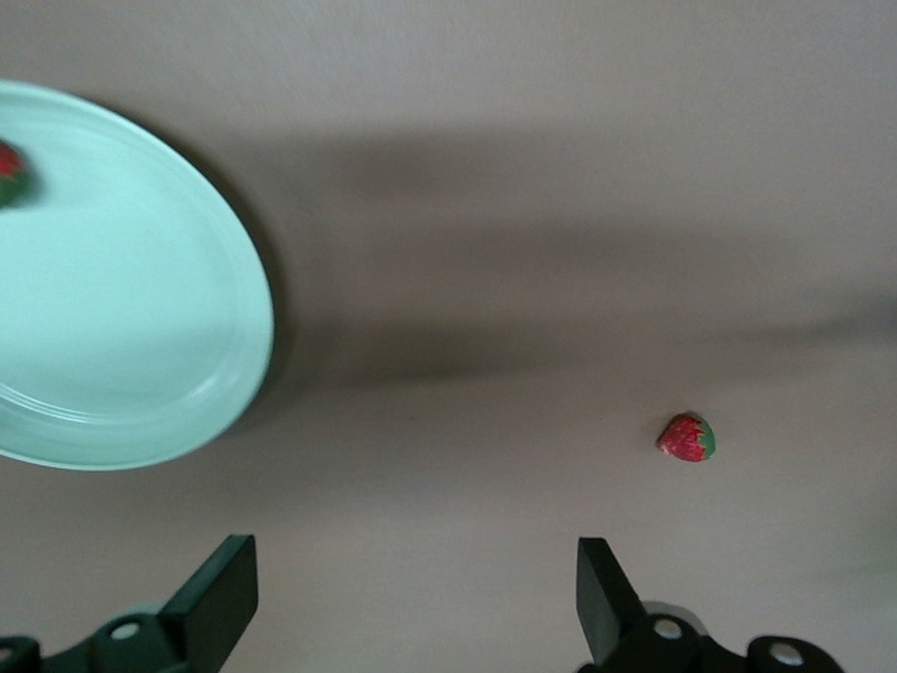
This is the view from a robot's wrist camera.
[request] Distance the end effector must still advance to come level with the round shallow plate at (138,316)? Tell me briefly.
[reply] That'd be 13.5 cm.
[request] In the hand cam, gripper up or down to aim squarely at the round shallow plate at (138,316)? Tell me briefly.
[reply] The gripper should go up.
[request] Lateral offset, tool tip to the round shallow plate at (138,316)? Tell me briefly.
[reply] Roughly 16.1 cm left.
